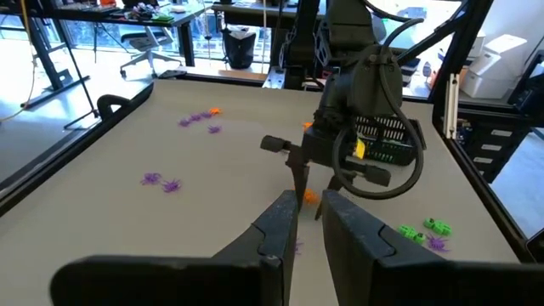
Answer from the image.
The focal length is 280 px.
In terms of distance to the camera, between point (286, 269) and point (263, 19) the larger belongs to point (263, 19).
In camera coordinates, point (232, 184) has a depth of 46.4 cm.
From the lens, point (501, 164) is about 74.1 cm away.
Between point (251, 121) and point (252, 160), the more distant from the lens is point (251, 121).
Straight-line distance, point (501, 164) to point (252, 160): 69.7 cm.
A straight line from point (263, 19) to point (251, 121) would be 62.7 cm long.
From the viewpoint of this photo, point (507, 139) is 70.3 cm away.
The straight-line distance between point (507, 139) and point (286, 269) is 87.2 cm.
